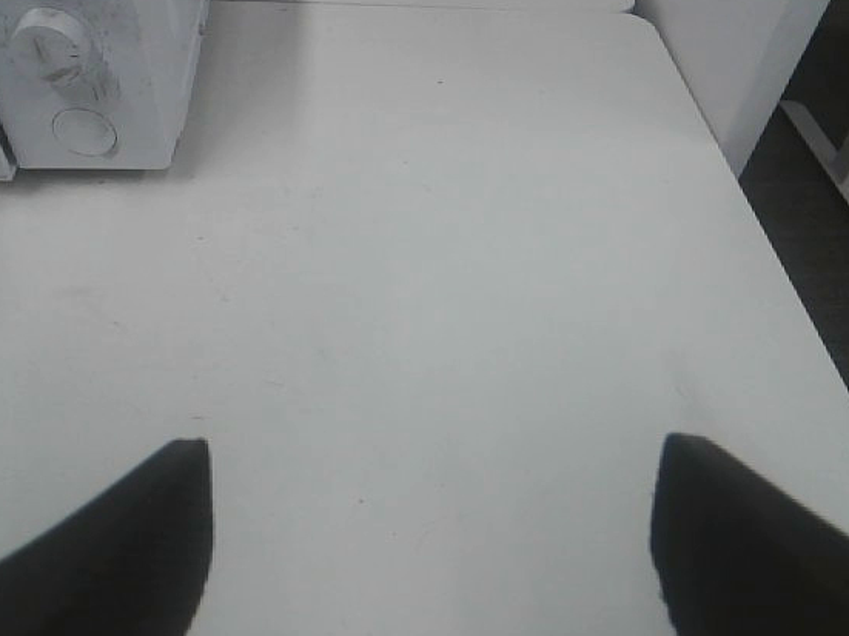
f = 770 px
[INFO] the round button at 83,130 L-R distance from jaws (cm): left 20.7
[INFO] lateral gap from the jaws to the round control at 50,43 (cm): left 19.8
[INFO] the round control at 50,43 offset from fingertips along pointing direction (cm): 33.9
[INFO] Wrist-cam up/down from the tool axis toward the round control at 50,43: up
